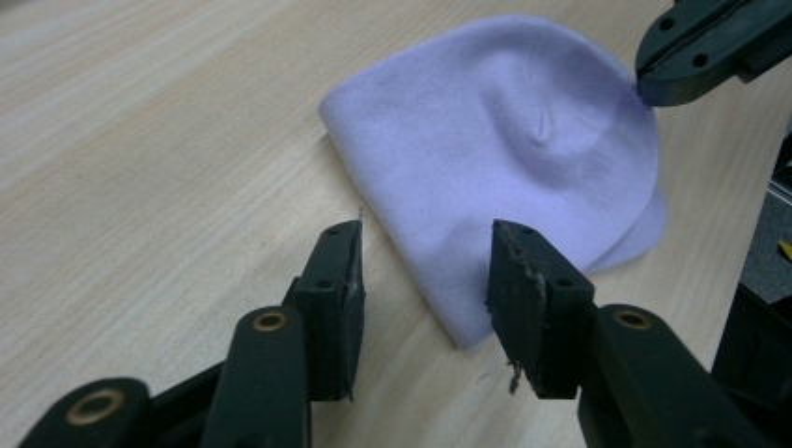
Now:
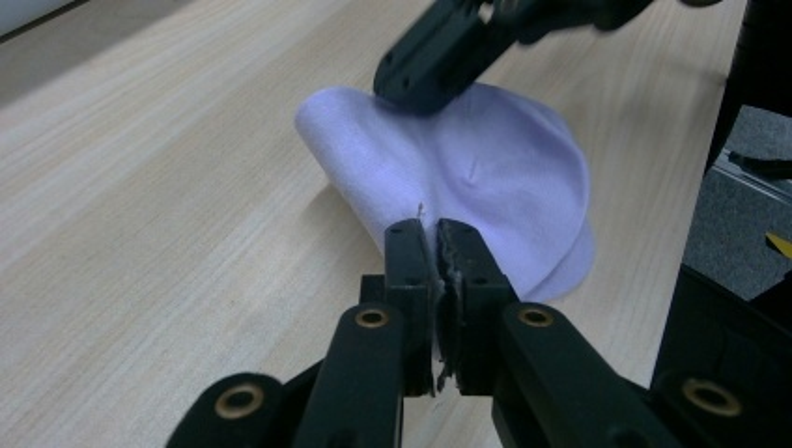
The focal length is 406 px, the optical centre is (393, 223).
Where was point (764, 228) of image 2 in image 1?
[778, 236]
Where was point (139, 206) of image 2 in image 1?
[164, 129]
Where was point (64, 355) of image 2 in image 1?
[77, 283]
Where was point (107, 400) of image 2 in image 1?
[123, 336]
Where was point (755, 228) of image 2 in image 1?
[769, 235]
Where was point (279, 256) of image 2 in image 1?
[317, 199]
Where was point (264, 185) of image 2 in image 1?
[303, 121]
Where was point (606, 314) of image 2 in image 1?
[667, 296]
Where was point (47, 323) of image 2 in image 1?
[59, 246]
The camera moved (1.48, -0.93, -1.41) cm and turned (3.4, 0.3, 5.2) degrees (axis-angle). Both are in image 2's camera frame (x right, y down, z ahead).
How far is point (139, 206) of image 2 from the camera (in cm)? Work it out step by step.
Match in image 1: (164, 129)
Lens distortion: small
With the camera's turn undone = (164, 129) rotated by (-3.4, -0.3, -5.2) degrees = (157, 175)
Disparity in y = 175 - 206 = -31 px
Pixels from centre = 175 - 223 = -48 px
Depth = (focal length * move down - pixels from centre * move ahead) / disparity = (406 * (-0.93) - (-48) * (-1.41)) / (-31) = (-377.58 - 67.68) / (-31) = -445.26 / (-31) = 14.4 cm
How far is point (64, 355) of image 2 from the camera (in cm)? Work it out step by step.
Match in image 1: (77, 283)
Lens distortion: small
With the camera's turn undone = (77, 283) rotated by (-3.4, -0.3, -5.2) degrees = (77, 337)
Disparity in y = 337 - 355 = -18 px
Pixels from centre = 337 - 223 = 114 px
Depth = (focal length * move down - pixels from centre * move ahead) / disparity = (406 * (-0.93) - 114 * (-1.41)) / (-18) = (-377.58 - (-160.74)) / (-18) = -216.84 / (-18) = 12.0 cm
